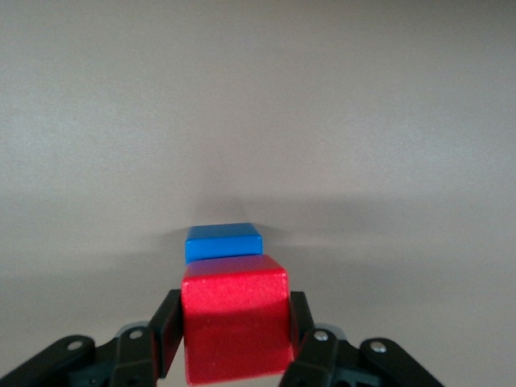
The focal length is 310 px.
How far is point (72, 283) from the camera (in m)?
0.23
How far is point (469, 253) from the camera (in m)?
0.28
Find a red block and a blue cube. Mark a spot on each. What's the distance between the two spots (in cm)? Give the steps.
Red block: at (235, 326), depth ≈ 14.2 cm
Blue cube: at (224, 241), depth ≈ 19.5 cm
Gap in the image plane ≈ 3.3 cm
Depth gap = 19.5 - 14.2 = 5.3 cm
Distance = √(gap in the image plane² + depth gap²) = √(3.3² + 5.3²) = 6.2 cm
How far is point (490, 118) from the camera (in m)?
0.27
